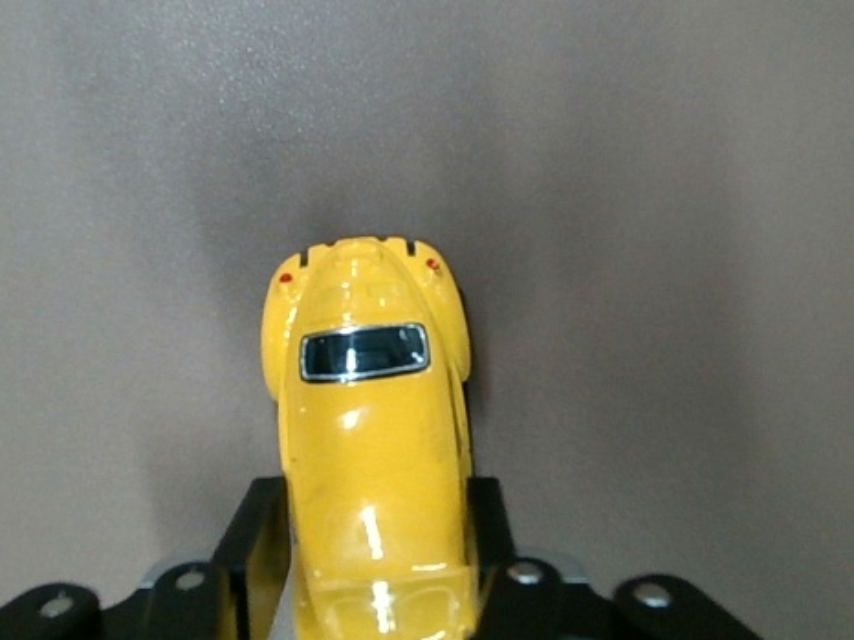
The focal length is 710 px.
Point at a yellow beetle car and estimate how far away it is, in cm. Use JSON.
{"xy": [367, 342], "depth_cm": 14.3}
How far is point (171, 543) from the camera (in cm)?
18.0
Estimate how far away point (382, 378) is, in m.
0.14
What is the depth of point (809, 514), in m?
0.19
